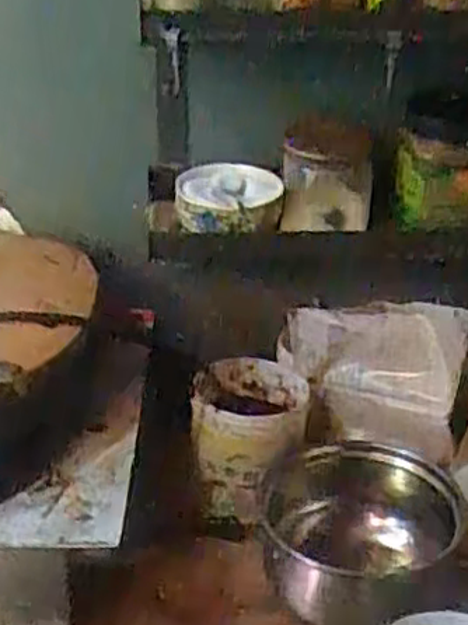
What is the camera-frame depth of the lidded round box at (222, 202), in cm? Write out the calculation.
Edge pixels: (174, 198), (284, 198)
Physical size across the line of sight: about 10.6 cm
Apparent size = 284 - 174 = 110 px
Focal length: about 890 px
Distance from the camera = focal length * physical size / apparent size = 890 * 10.6 / 110 = 85.8 cm
